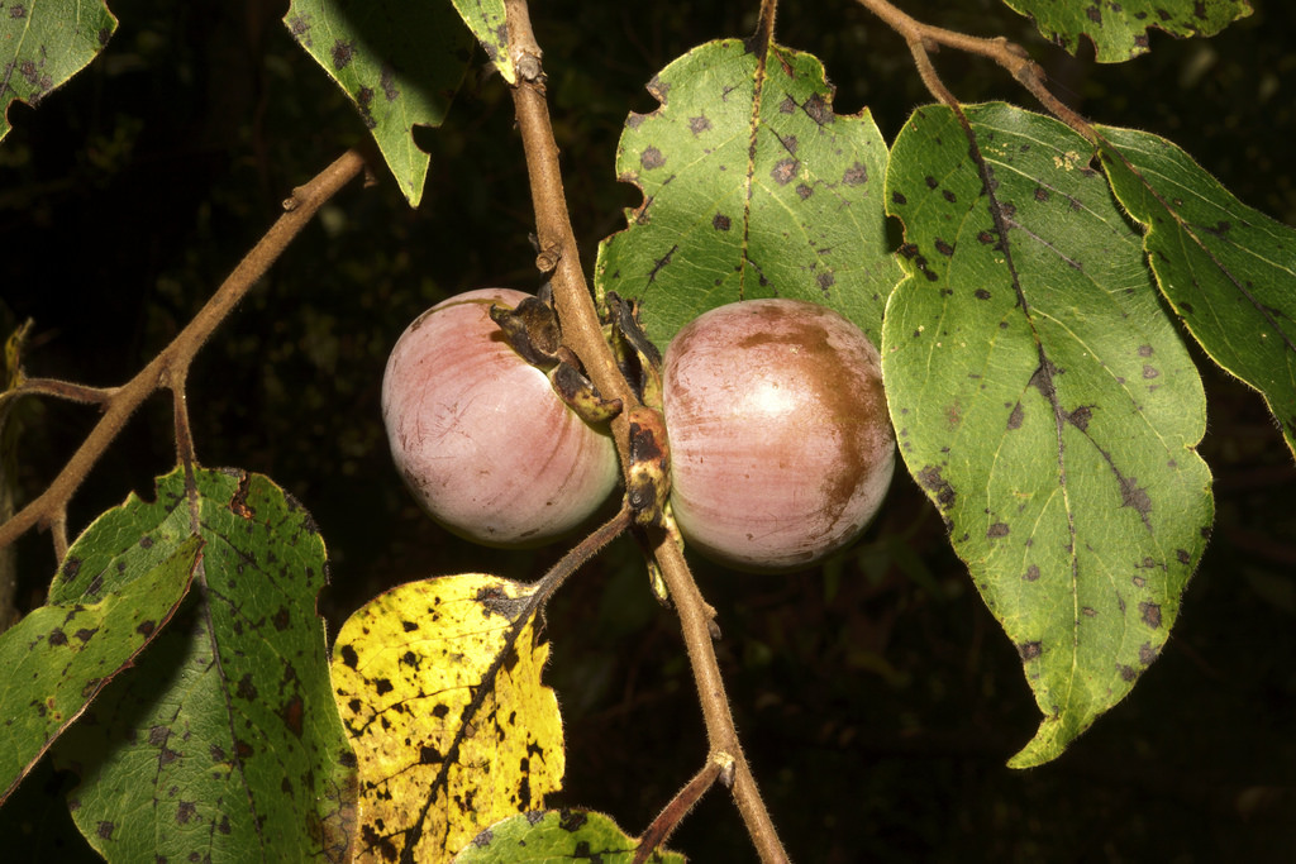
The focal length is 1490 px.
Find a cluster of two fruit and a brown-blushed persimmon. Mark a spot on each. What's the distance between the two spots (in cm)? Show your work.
Cluster of two fruit: at (720, 418), depth ≈ 21.4 cm
Brown-blushed persimmon: at (773, 434), depth ≈ 21.3 cm
Gap across the image ≈ 0.8 cm
Depth gap = 21.4 − 21.3 = 0.1 cm
Total distance = √(gap across the image² + depth gap²) = √(0.8² + 0.1²) = 0.8 cm
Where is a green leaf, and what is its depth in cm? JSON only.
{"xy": [1043, 400], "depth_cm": 19.9}
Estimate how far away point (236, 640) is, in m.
0.236
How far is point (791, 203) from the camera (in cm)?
23.8
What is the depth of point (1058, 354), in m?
0.201
